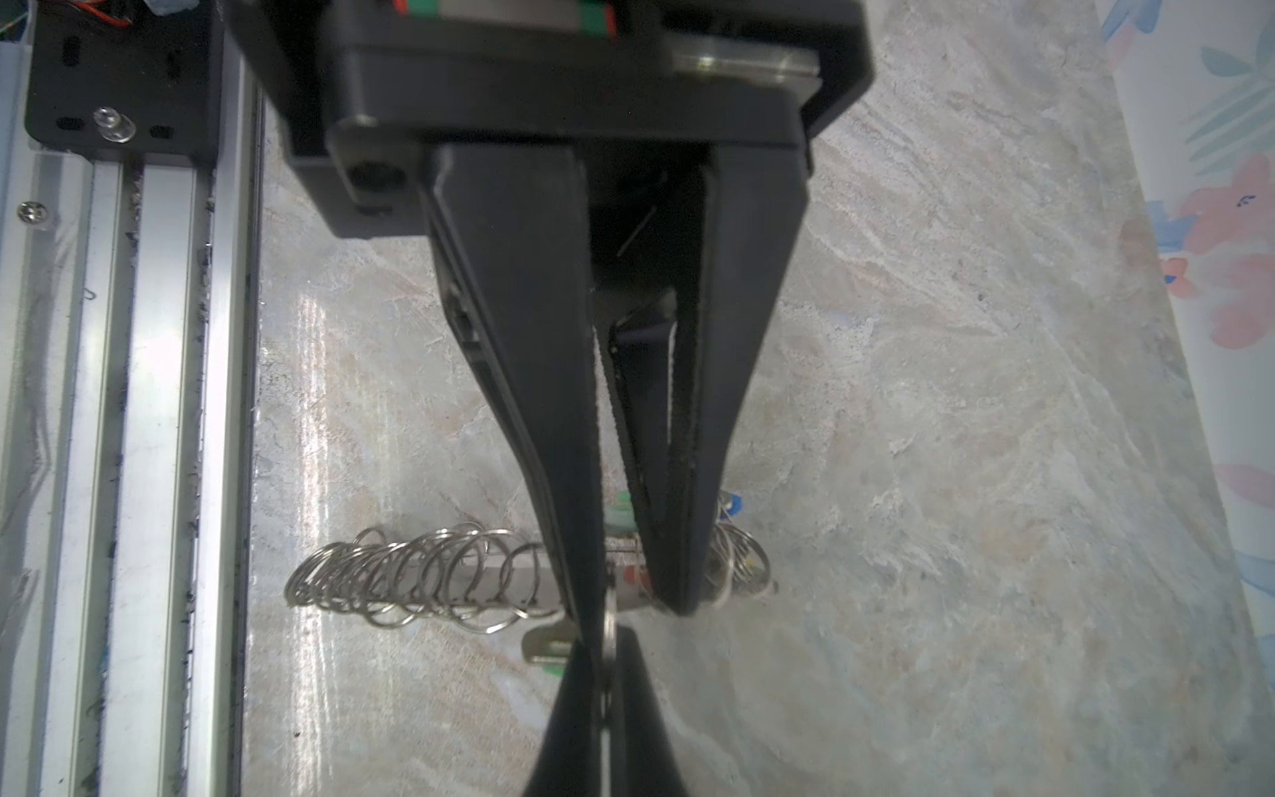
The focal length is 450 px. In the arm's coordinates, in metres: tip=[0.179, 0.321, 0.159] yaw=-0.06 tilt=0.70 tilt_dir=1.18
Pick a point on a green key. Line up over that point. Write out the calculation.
Green key: pixel (548, 651)
Spot straight below the gripper: (524, 555)
Gap right in the image: about -0.008 m (measured parallel to the ground, though from here the point appears right of the landing spot)
Gap up in the image: about -0.004 m
Image right, in the arm's axes = (cos(yaw), sin(yaw)) = (cos(-0.06), sin(-0.06)) = (0.998, -0.060)
Image up, in the arm's axes = (-sin(yaw), cos(yaw)) = (0.060, 0.998)
Move = gap right * image right + gap up * image up = -0.008 * (0.998, -0.060) + (-0.004) * (0.060, 0.998) = (-0.008, -0.004) m
Goal = tip + move = (0.179, 0.321) + (-0.008, -0.004) = (0.171, 0.317) m
Length of the move = sqrt((-0.008)^2 + (-0.004)^2) = 0.009 m
Lined up to begin with (within 0.02 m)? 0.009 < 0.02, so yes
